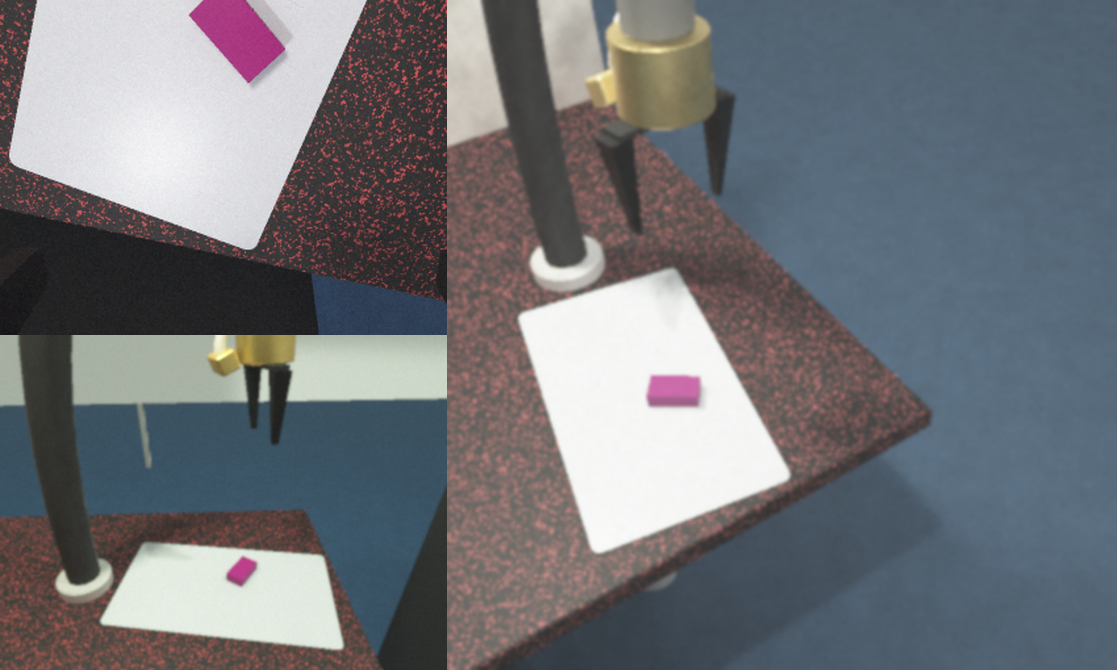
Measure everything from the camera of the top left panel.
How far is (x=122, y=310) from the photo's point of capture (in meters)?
0.814

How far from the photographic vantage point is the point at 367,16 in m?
0.317

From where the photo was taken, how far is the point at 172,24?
0.332m

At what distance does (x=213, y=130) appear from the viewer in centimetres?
35.2

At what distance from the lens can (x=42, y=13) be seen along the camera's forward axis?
0.339 m
